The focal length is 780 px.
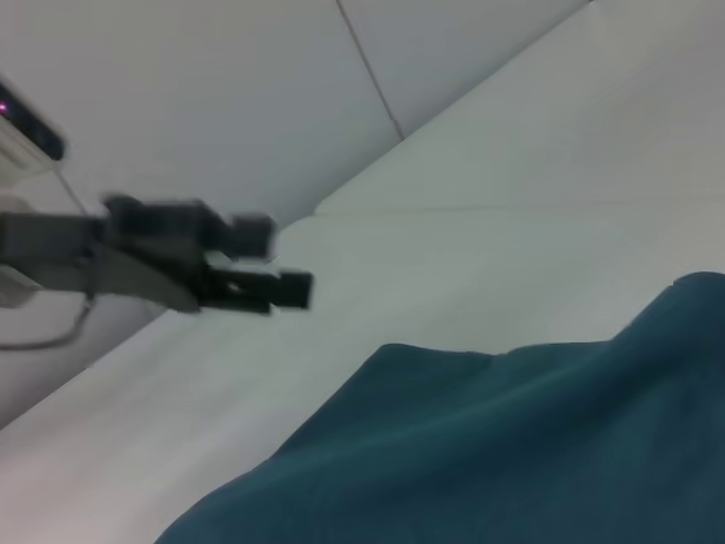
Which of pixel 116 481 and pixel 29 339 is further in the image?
pixel 29 339

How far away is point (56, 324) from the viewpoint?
85.7 centimetres

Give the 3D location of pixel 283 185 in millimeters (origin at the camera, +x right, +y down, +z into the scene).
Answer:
(-98, -108, 973)

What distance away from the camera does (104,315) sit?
88.2 centimetres

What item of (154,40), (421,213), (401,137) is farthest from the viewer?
(401,137)

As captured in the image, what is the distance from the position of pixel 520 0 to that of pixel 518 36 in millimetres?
50

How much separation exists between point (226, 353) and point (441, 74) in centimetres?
57.9

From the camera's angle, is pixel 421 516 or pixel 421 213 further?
pixel 421 213

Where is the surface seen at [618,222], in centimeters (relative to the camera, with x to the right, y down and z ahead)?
(17.2, -3.3, 53.2)

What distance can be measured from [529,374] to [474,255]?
0.617ft

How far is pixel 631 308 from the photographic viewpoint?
17.04 inches

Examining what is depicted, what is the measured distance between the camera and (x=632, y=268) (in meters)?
0.469

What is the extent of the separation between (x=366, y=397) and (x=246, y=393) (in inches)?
5.22

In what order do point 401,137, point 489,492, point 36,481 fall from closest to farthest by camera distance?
point 489,492
point 36,481
point 401,137

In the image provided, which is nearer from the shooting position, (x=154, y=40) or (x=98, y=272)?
(x=98, y=272)

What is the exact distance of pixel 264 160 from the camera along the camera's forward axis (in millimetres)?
959

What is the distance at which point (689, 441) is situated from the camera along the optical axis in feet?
1.062

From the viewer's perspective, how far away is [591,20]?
43.38 inches

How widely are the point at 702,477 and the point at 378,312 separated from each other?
31.1 centimetres

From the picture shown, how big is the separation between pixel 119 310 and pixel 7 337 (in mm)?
119

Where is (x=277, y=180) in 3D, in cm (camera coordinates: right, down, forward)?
(-10.6, -11.4, 96.9)

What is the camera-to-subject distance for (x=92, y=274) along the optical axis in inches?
15.86

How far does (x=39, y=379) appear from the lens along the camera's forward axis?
2.783 ft
